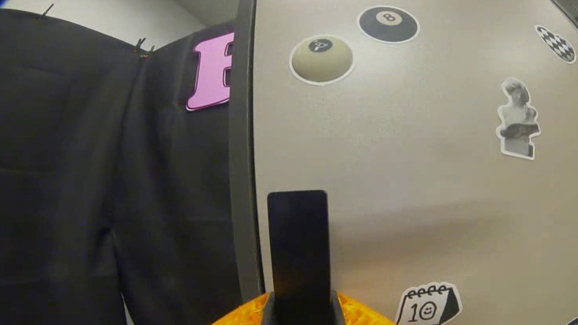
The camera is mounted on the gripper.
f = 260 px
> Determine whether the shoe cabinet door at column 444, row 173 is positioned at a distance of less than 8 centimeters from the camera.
Nope
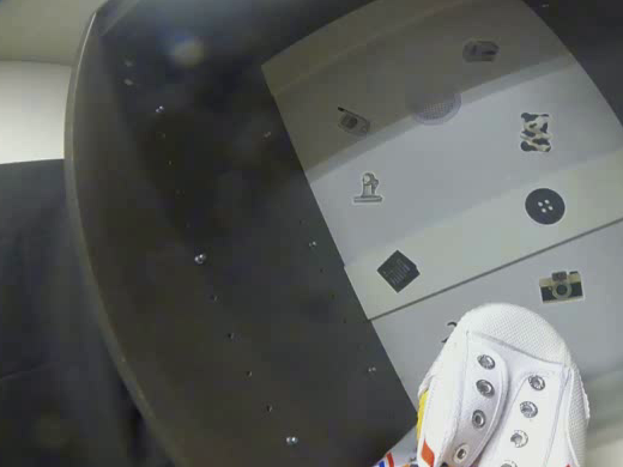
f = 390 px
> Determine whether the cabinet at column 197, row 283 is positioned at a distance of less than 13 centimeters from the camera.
Nope
